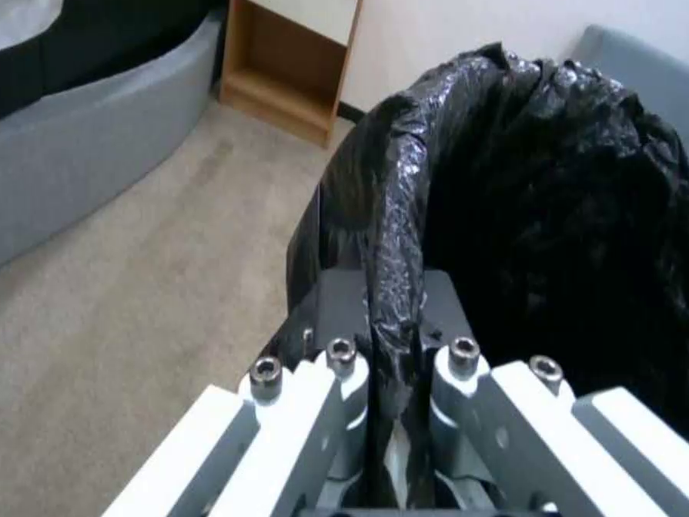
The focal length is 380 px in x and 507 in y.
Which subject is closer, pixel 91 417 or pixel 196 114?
pixel 91 417

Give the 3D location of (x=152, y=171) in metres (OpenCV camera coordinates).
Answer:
(-0.478, -0.162, 0.928)

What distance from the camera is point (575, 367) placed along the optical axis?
0.223 meters

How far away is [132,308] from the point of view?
659 mm

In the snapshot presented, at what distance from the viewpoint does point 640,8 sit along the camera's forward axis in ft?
4.535

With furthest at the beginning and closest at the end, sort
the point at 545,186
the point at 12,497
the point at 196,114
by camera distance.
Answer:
1. the point at 196,114
2. the point at 12,497
3. the point at 545,186

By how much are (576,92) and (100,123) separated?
0.812 metres

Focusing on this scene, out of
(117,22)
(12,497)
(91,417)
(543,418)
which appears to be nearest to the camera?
(543,418)

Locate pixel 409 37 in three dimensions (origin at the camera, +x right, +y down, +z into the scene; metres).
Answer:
(0.257, -0.658, 1.495)

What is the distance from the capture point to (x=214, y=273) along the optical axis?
2.573 feet

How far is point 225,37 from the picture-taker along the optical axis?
131.5 centimetres

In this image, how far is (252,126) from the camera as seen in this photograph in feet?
4.202

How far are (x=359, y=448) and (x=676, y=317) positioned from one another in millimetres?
197

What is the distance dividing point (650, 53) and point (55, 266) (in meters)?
1.800

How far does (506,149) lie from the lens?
0.180m

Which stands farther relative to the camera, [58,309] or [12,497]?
[58,309]

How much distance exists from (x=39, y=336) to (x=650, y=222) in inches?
29.04

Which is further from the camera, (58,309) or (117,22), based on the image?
(117,22)

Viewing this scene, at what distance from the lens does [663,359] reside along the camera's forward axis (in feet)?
0.648

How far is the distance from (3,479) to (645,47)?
186.4 cm

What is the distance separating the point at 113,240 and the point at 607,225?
0.814 meters

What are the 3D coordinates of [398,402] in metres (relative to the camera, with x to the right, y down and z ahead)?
(0.012, 0.025, 0.086)

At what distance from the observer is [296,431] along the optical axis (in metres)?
0.066
